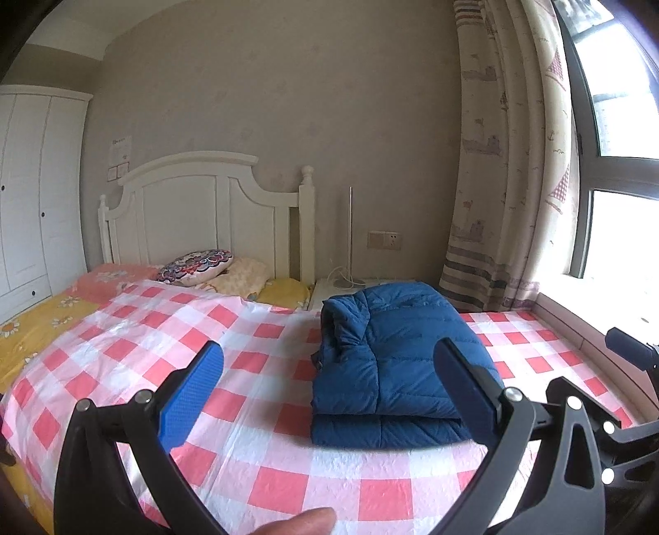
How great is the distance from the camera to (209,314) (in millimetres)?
519

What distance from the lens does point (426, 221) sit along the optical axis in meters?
1.228

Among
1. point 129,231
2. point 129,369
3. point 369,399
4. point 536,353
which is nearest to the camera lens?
point 369,399

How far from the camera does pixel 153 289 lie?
570 millimetres

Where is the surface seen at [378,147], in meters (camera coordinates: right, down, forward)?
(0.239, -0.622, 1.147)

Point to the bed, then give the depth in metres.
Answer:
(264, 473), 0.218 metres

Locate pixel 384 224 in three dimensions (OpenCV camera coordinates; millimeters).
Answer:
(268, -242, 1250)

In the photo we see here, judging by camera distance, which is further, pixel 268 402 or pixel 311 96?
pixel 311 96

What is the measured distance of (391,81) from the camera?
1.032m

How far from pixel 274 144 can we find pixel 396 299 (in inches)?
43.48

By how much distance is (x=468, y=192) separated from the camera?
0.923 m

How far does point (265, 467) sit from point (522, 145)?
101.2 centimetres

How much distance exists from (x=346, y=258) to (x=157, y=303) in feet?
3.122

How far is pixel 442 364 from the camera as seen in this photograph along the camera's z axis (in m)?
0.095

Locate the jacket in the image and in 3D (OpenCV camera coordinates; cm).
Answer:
(396,362), at (7.5, 10.3, 27.6)

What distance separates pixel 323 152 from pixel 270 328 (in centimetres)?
96.4

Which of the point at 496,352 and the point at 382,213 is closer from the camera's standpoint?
the point at 496,352

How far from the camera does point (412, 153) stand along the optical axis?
1.138 metres

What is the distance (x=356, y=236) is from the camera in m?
1.273
